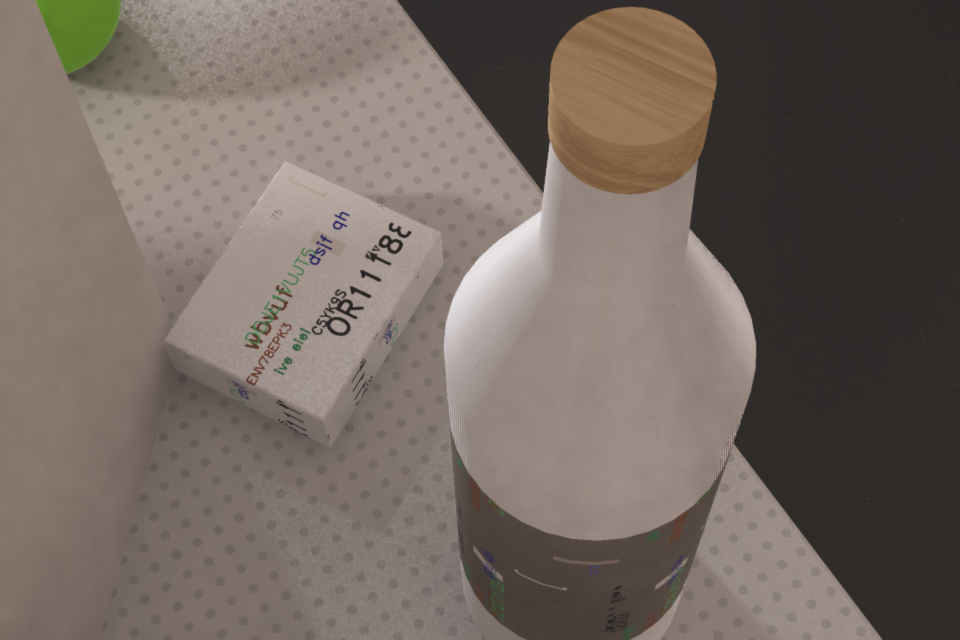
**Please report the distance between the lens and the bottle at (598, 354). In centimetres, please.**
35.4

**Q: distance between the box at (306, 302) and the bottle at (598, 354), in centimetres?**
24.6

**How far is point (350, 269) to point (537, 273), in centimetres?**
24.4

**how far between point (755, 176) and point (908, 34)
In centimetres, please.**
22.2

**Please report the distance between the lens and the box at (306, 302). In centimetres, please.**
58.3

